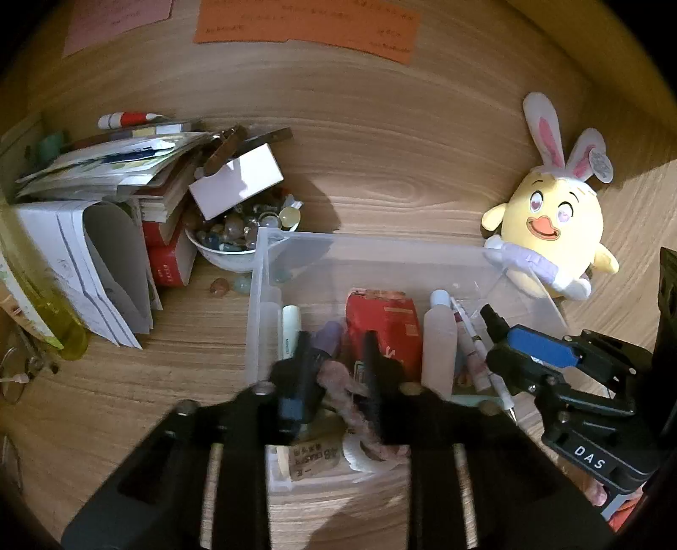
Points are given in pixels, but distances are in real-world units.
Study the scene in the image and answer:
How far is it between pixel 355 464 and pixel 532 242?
0.988 feet

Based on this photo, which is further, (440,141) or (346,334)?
(440,141)

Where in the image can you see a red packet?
(382, 325)

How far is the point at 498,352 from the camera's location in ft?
0.442

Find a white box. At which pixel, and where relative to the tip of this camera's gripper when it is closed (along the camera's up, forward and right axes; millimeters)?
(236,179), offset (107, 49, -78)

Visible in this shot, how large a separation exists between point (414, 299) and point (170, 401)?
0.234 meters

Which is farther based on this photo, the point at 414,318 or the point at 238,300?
the point at 238,300

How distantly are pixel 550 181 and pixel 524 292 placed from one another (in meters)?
0.153

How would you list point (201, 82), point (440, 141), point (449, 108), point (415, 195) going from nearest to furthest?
point (201, 82), point (449, 108), point (440, 141), point (415, 195)

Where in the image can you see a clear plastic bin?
(381, 247)

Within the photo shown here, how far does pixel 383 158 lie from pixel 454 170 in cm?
10.0

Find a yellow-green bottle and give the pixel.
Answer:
(42, 297)

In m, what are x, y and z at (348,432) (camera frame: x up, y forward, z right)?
(-0.094, 0.135, 0.006)

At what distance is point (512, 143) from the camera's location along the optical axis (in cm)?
26.4

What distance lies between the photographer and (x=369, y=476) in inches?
5.29

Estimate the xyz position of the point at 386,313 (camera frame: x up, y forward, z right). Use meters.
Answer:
(-0.031, 0.199, 0.037)

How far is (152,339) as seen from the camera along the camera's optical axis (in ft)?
0.567

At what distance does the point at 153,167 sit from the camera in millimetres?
111

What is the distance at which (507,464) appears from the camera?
0.042m

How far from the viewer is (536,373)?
106 mm

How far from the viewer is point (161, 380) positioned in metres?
0.152
